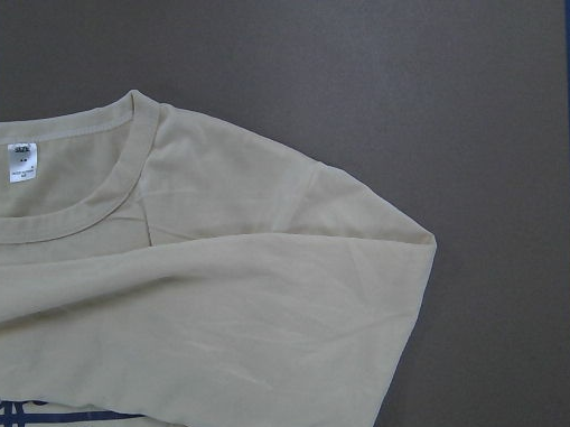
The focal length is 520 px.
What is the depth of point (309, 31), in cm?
34.8
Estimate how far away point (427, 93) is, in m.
0.34
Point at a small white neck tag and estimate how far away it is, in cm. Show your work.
Position in the image: (21, 154)
Endpoints: (22, 142), (22, 180)
Size in the image = 180 - 142 = 38 px
Real size: about 2.6 cm
Distance from the camera = focal length * real size / size in the image = 520 * 2.6 / 38 = 35.6 cm
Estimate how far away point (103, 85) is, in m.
0.35
